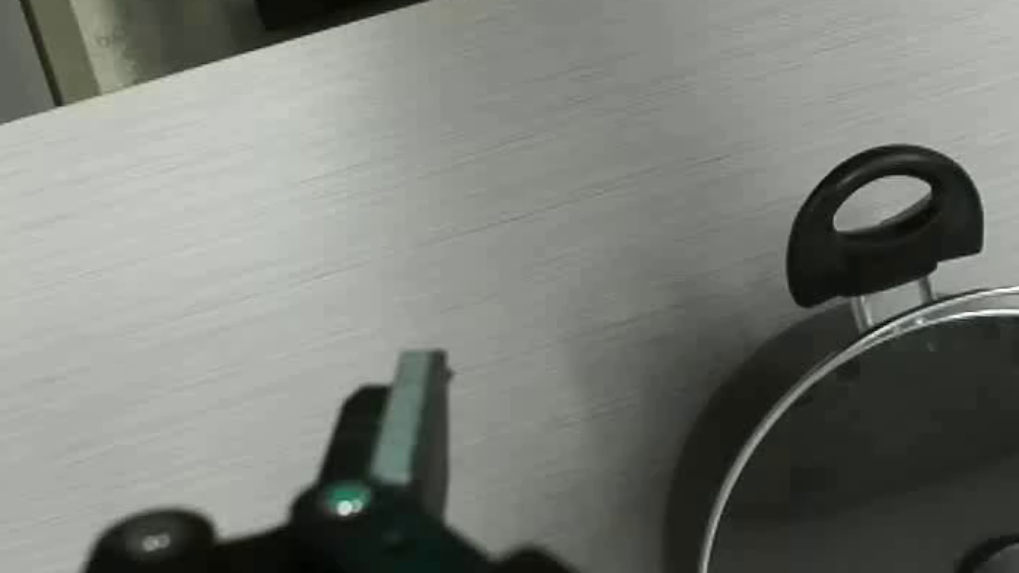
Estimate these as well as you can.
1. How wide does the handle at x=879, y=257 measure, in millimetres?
About 75 mm
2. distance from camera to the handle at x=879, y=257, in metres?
About 0.431 m
